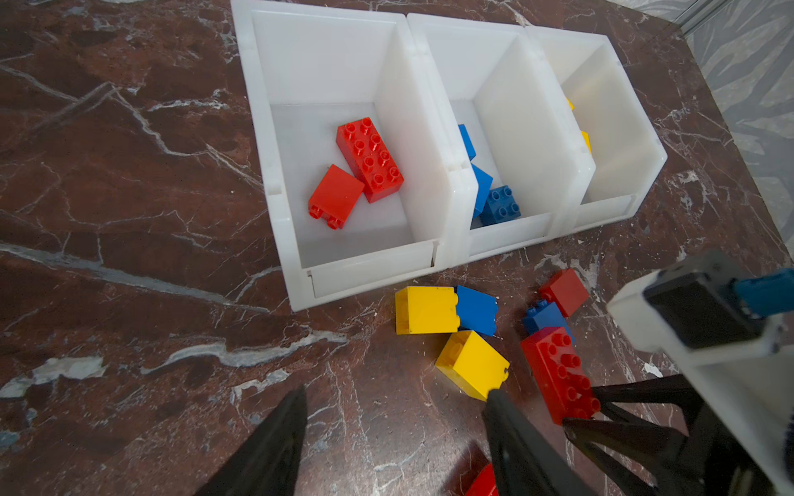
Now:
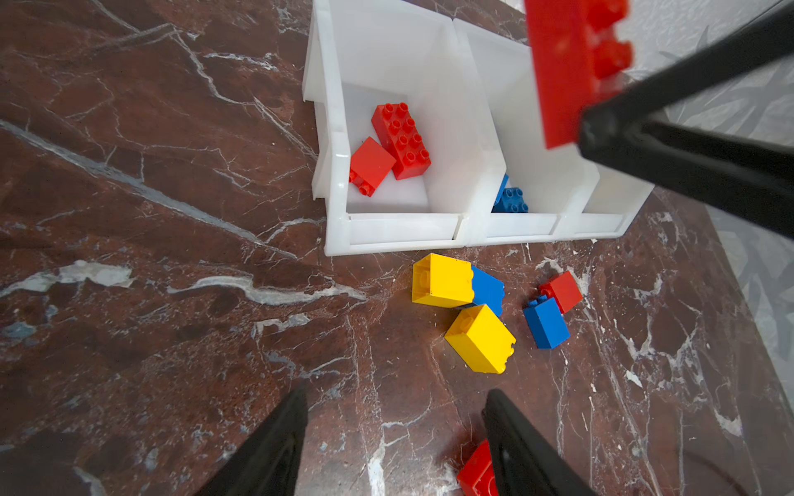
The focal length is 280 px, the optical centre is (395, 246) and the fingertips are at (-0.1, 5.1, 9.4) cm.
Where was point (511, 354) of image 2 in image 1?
[506, 378]
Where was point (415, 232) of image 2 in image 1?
[387, 268]
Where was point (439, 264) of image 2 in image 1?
[418, 297]
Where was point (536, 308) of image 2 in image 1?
[534, 318]
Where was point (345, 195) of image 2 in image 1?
[296, 257]
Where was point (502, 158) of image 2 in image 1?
[473, 173]
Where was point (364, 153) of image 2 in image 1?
[326, 186]
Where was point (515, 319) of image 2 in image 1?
[513, 330]
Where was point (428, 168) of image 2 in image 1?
[402, 185]
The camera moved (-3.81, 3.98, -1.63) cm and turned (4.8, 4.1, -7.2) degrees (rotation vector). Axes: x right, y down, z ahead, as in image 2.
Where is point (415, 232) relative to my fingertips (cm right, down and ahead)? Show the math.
Same point in image 1: (387, 268)
Lens distortion: small
Without the rotation = (387, 268) rotated by (-4.8, -4.1, 7.2) degrees = (363, 289)
Shift in y = 289 - 232 = 57 px
Pixels from centre = 289 - 246 = 43 px
Depth = (focal length * move down - pixels from centre * move ahead) / shift = (280 * 3.98 - 43 * (-1.63)) / 57 = (1114.4 - (-70.09)) / 57 = 1184.49 / 57 = 20.8 cm
Right of the camera = (x - centre x) * depth / focal length = (415 - 395) * 20.8 / 280 = 1.5 cm
Down from the camera = (y - centre y) * depth / focal length = (232 - 246) * 20.8 / 280 = -1.0 cm
From the fingertips = (right, down, depth) - fingertips = (1.5, -1.0, 20.8) - (-0.1, 5.1, 9.4) = (1.6, -6.1, 11.4) cm
Between the fingers? no
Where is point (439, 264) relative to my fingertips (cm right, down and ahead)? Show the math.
Same point in image 1: (418, 297)
Lens distortion: small
Without the rotation = (418, 297) rotated by (-4.8, -4.1, 7.2) degrees = (390, 323)
Shift in y = 323 - 264 = 59 px
Pixels from centre = 323 - 246 = 77 px
Depth = (focal length * move down - pixels from centre * move ahead) / shift = (280 * 3.98 - 77 * (-1.63)) / 59 = (1114.4 - (-125.51)) / 59 = 1239.91 / 59 = 21.0 cm
Right of the camera = (x - centre x) * depth / focal length = (439 - 395) * 21.0 / 280 = 3.3 cm
Down from the camera = (y - centre y) * depth / focal length = (264 - 246) * 21.0 / 280 = 1.4 cm
From the fingertips = (right, down, depth) - fingertips = (3.3, 1.4, 21.0) - (-0.1, 5.1, 9.4) = (3.4, -3.7, 11.6) cm
Between the fingers? no
